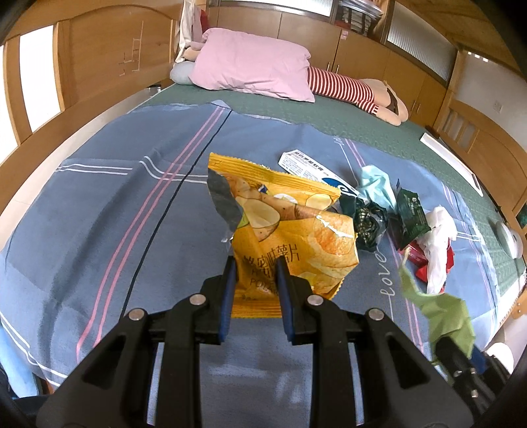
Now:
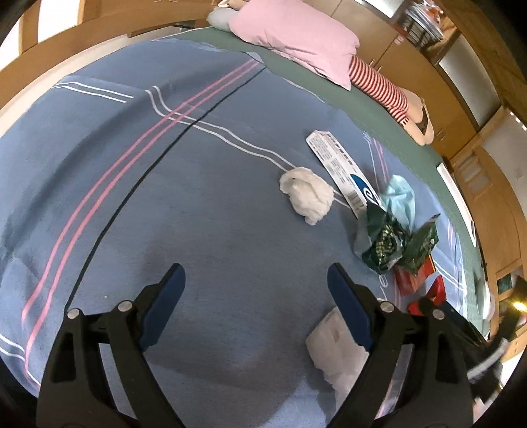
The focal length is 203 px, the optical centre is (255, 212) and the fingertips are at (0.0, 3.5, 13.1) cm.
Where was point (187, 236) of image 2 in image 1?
[201, 262]
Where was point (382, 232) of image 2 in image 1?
[358, 215]
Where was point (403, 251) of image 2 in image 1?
[385, 225]
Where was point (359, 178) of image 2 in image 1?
[332, 179]
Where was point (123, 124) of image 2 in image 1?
[130, 193]
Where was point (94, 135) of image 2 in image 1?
[110, 205]
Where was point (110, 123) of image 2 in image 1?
[119, 194]
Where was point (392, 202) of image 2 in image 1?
[369, 190]
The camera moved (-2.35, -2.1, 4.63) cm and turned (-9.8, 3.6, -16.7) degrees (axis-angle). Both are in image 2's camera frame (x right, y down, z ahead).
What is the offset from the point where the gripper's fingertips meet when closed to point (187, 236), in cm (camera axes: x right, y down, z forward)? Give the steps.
Match in image 1: (201, 262)
Lens distortion: small
With the camera's turn undone = (201, 262) rotated by (9.8, -3.6, 16.7) degrees = (181, 208)
Shift in y = 208 - 236 = -28 px
Pixels from centre = 208 - 212 = -4 px
Depth = (focal length * move down - pixels from centre * move ahead) / shift = (203 * (-2.1) - (-4) * 4.63) / (-28) = (-426.3 - (-18.52)) / (-28) = -407.78 / (-28) = 14.6 cm
Right of the camera: about -5.1 cm
Down from the camera: about 1.9 cm
Offset = (right, down, depth) - fingertips = (-5.1, 1.9, 14.6) - (0.0, 3.5, 13.1) = (-5.1, -1.6, 1.5) cm
Between the fingers? no
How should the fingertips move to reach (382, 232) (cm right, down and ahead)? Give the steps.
Match in image 1: (358, 215)
Lens distortion: too large to triangulate
Depth: about 17.8 cm
Right of the camera: about 13.0 cm
Down from the camera: about 2.1 cm
Offset = (right, down, depth) - fingertips = (13.0, 2.1, 17.8) - (0.0, 3.5, 13.1) = (13.0, -1.4, 4.7) cm
Between the fingers? no
